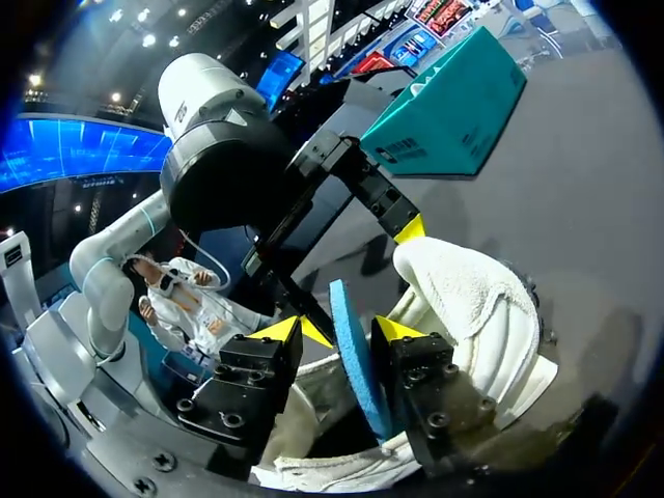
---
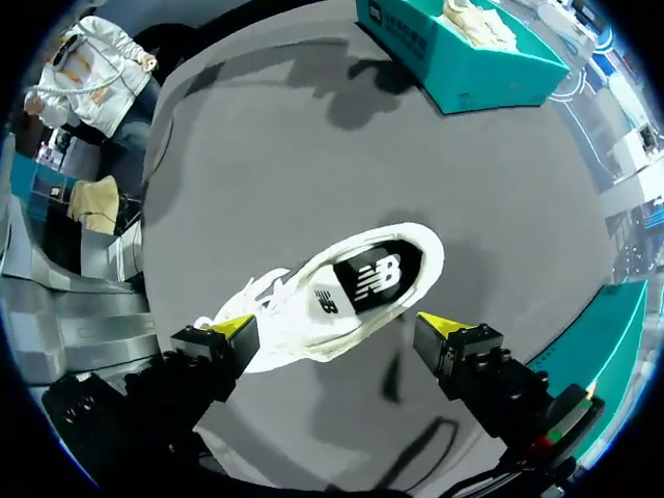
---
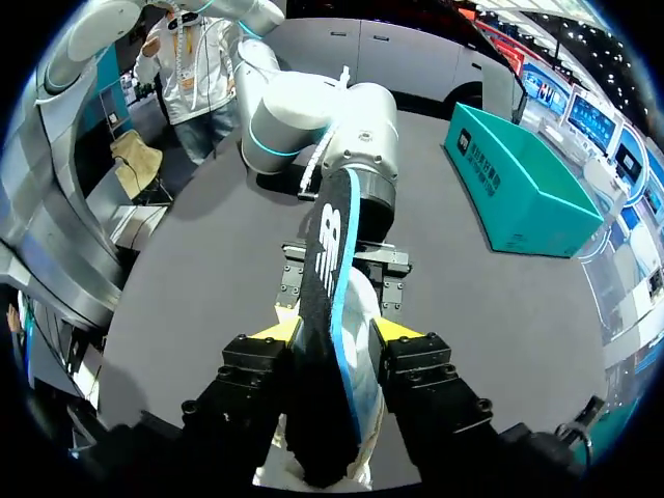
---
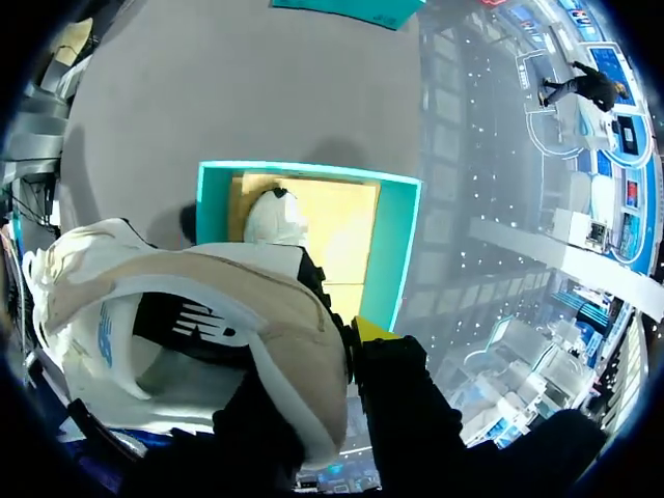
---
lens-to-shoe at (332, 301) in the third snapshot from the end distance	0.16 meters.
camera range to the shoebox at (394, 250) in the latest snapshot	0.35 meters.
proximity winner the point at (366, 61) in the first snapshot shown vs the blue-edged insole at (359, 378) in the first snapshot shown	The blue-edged insole at (359, 378) in the first snapshot shown.
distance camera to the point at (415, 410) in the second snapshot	0.22 meters.
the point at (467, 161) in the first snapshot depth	0.26 meters.
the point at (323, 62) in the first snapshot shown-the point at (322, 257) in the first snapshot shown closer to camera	The point at (322, 257) in the first snapshot shown.
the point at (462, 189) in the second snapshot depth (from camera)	0.26 meters.
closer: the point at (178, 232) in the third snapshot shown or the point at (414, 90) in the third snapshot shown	The point at (178, 232) in the third snapshot shown.
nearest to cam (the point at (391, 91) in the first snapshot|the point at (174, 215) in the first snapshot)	The point at (174, 215) in the first snapshot.
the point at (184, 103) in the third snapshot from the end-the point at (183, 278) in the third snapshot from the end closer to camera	The point at (183, 278) in the third snapshot from the end.
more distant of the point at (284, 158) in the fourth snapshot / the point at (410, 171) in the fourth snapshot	The point at (410, 171) in the fourth snapshot.
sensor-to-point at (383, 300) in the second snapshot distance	0.21 meters.
